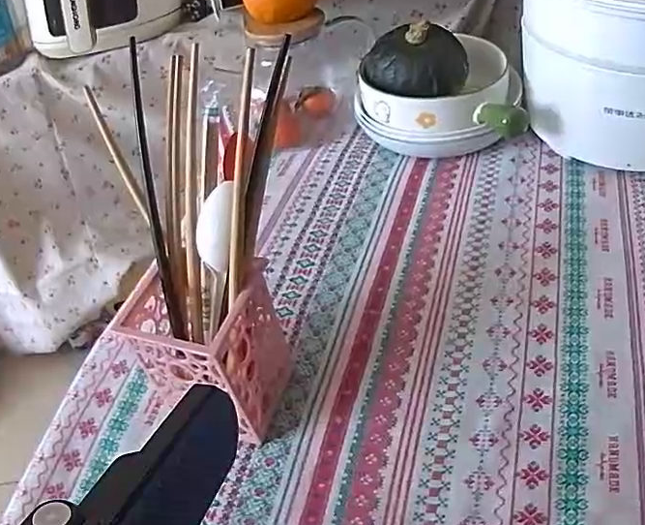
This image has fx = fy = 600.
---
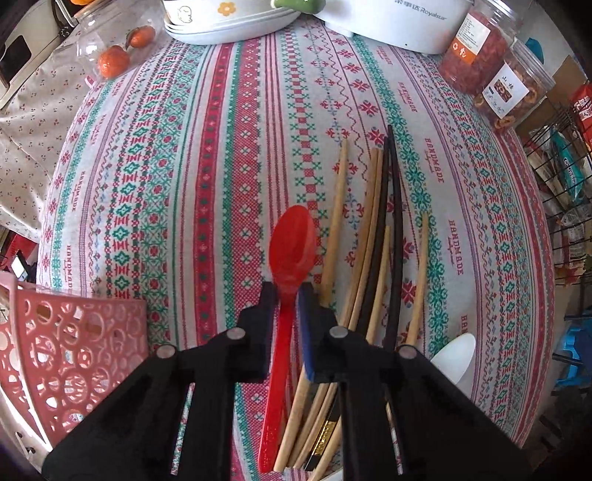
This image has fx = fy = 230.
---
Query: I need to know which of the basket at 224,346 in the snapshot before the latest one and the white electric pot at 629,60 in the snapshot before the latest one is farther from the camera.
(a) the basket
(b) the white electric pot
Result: (b) the white electric pot
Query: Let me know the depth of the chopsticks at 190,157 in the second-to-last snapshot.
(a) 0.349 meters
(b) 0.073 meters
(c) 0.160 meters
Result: (a) 0.349 meters
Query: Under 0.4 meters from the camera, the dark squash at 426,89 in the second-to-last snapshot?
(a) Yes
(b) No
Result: (b) No
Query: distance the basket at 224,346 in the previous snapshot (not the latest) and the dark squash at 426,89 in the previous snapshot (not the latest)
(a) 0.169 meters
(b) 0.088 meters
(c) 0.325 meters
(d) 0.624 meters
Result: (c) 0.325 meters
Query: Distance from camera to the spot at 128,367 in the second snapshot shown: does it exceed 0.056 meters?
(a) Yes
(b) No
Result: (a) Yes
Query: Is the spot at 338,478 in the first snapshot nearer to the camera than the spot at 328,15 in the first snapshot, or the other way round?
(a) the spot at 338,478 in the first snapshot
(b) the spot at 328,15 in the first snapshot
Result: (a) the spot at 338,478 in the first snapshot
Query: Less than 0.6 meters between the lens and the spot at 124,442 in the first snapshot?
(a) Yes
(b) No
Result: (a) Yes
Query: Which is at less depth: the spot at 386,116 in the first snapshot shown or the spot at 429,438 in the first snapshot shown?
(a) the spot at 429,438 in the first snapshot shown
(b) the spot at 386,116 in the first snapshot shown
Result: (a) the spot at 429,438 in the first snapshot shown
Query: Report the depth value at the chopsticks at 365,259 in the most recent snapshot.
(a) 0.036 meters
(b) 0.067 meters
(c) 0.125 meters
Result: (c) 0.125 meters
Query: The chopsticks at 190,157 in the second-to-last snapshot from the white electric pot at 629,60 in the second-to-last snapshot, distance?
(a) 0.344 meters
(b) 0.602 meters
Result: (a) 0.344 meters
